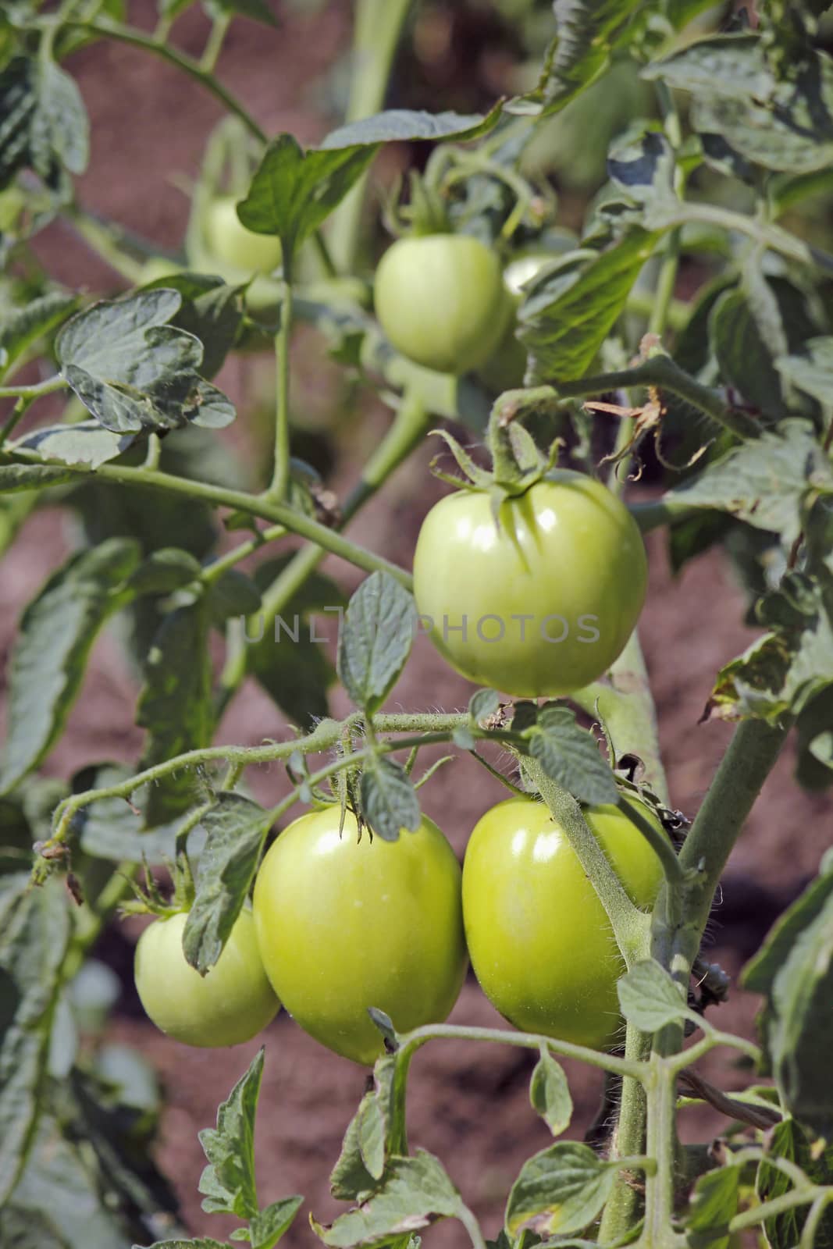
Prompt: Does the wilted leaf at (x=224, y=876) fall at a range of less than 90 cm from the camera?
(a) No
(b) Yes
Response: (b) Yes

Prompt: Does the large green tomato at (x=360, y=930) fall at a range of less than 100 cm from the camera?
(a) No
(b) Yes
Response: (b) Yes

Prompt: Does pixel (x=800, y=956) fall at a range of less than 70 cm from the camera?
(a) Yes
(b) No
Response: (a) Yes

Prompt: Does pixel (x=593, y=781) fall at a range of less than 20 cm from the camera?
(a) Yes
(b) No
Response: (b) No

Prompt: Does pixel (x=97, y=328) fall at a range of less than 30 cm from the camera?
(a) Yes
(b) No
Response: (b) No

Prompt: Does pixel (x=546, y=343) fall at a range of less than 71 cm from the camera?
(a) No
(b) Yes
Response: (b) Yes

